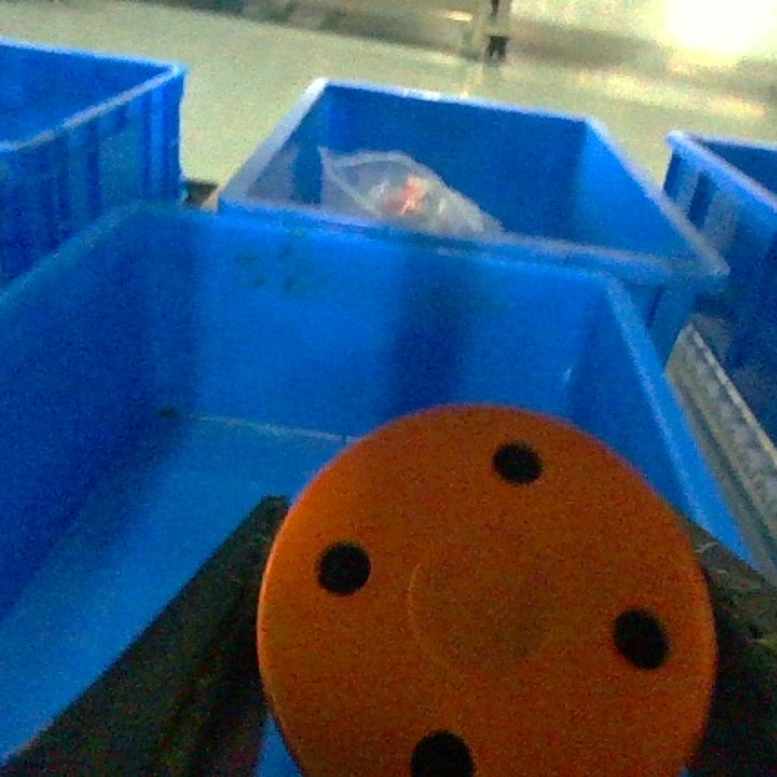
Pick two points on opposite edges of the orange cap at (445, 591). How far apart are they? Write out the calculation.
Real size ≈ 4.3 cm
Opposite edges: (259, 591), (707, 591)
Size in the image = 707 - 259 = 448 px
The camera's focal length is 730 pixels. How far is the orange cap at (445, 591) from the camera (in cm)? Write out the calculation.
Depth = focal length · real size / size in the image = 730 · 4.3 / 448 = 7.0 cm
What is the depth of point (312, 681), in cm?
6.5
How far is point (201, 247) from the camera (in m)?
0.48
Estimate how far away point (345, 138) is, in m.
0.88
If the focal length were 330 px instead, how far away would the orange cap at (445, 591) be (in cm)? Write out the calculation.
Depth = focal length · real size / size in the image = 330 · 4.3 / 448 = 3.2 cm
